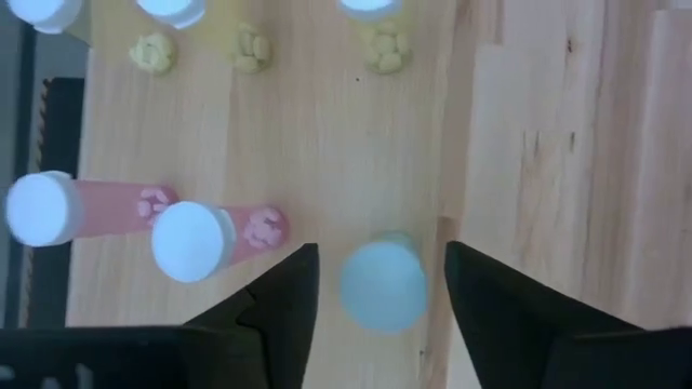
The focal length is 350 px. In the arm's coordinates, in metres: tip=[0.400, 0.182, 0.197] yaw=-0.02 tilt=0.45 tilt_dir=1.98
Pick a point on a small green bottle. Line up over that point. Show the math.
Small green bottle: pixel (383, 284)
Spot straight below the gripper: (381, 259)
Gap right in the picture ≈ 0.002 m
Gap up in the picture ≈ -0.005 m
Picture right, in the arm's axes = (cos(yaw), sin(yaw)) = (cos(-0.02), sin(-0.02)) = (1.000, -0.020)
Picture up, in the arm's axes = (-sin(yaw), cos(yaw)) = (0.020, 1.000)
Move = gap right * picture right + gap up * picture up = 0.002 * (1.000, -0.020) + (-0.005) * (0.020, 1.000) = (0.002, -0.005) m
Goal = tip + move = (0.400, 0.182) + (0.002, -0.005) = (0.402, 0.177) m
Distance to move = sqrt(0.002^2 + (-0.005)^2) = 0.005 m
Lined up to begin with (within 0.02 m)? 0.005 < 0.02, so yes
